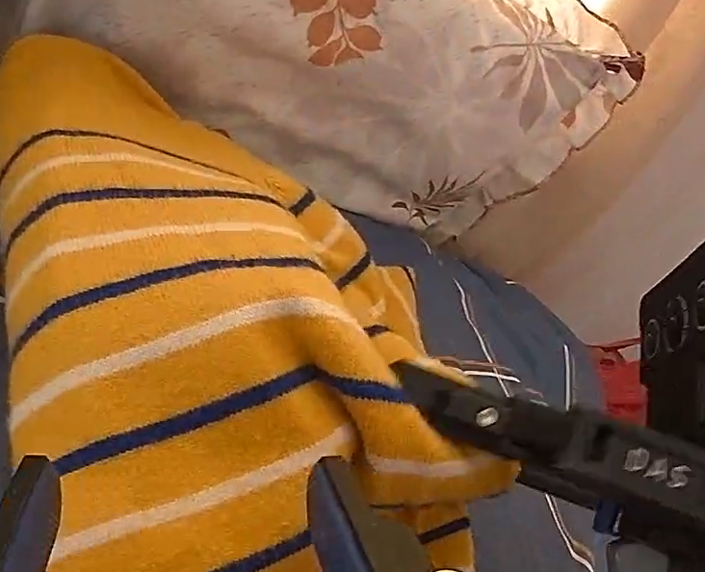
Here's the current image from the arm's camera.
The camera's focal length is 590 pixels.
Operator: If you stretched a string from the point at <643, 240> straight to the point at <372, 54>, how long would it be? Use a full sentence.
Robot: The point at <643, 240> and the point at <372, 54> sit about 547 mm from each other.
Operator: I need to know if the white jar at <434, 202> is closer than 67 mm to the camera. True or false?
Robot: I'd need a view that shows the white jar, and this one doesn't.
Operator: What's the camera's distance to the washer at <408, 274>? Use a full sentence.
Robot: I'd need a view that shows the washer, and this one doesn't.
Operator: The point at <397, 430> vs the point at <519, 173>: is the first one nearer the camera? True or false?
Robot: true
